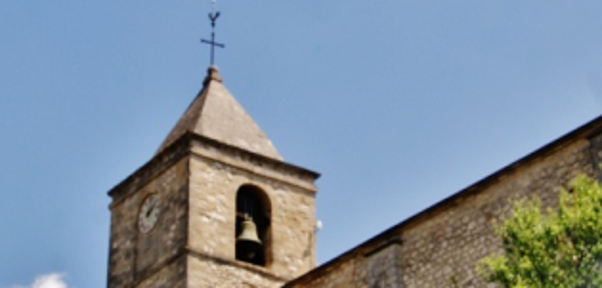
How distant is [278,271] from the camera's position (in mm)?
25416

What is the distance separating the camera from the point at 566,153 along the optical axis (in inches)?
784

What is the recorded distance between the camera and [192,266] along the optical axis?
24.3 m

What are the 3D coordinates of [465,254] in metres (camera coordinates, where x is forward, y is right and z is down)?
(21.12, 2.58, 1.74)

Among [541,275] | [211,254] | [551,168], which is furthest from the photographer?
[211,254]

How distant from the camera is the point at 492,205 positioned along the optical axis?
68.8ft

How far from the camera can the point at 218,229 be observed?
82.4ft

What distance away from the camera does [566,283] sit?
16.3 meters

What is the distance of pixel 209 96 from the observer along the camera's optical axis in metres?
27.9

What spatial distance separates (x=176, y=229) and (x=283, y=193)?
2.66m

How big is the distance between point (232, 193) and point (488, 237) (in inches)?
254

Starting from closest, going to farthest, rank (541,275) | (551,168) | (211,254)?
(541,275) → (551,168) → (211,254)

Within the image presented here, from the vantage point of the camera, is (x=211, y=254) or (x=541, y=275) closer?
(x=541, y=275)

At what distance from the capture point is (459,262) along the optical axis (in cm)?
2116

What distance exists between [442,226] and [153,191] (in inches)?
275

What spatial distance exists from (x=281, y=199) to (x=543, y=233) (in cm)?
1044

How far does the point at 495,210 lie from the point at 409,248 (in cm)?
196

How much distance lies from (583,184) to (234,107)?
12025mm

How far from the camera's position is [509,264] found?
55.5 feet

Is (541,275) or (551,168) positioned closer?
(541,275)

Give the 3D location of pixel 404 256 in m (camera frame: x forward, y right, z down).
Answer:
(22.28, 1.71, 1.87)

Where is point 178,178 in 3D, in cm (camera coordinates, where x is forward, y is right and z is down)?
(2556, -234, 66)

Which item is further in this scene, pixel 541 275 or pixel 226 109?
pixel 226 109
